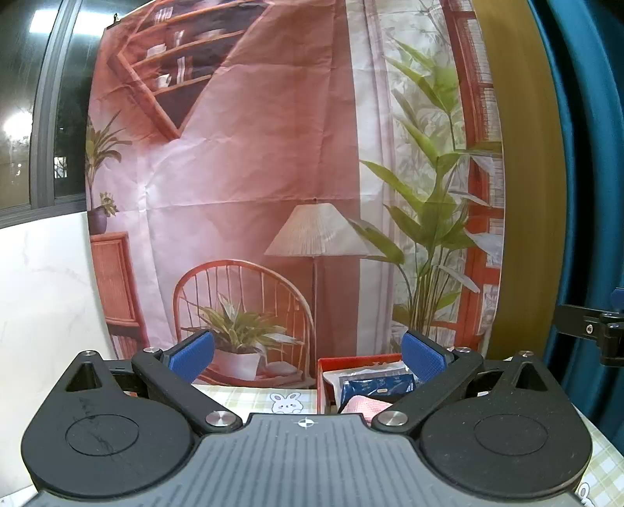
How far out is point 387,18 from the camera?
0.496 metres

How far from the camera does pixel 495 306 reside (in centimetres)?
61.7

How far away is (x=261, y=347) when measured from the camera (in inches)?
27.78

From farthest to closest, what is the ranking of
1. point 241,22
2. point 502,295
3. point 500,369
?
point 502,295
point 241,22
point 500,369

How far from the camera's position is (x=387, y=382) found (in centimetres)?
46.4

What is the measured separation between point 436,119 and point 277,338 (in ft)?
2.108

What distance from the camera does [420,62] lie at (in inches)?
20.45

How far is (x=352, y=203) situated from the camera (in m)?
0.614

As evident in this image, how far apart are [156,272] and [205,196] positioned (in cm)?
24.7

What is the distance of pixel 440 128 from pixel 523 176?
265mm

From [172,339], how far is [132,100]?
672 mm

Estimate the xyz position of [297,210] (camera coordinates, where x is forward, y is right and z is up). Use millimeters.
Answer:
(627, -19, 112)

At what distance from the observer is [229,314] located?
2.288 ft

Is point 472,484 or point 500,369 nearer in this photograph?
point 472,484

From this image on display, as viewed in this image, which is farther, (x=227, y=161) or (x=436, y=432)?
(x=227, y=161)

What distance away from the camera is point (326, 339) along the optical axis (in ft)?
2.298

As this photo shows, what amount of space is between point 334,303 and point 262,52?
62.1 cm

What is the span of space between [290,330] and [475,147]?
0.628m

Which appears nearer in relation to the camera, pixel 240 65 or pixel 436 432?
pixel 436 432

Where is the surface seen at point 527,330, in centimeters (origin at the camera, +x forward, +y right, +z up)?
(65.8, 65.4, -20.4)

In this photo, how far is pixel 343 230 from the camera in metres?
0.630

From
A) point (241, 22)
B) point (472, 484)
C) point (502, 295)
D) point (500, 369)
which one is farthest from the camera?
point (502, 295)

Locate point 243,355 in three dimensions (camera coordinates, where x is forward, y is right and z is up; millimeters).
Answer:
(711, -159, -239)
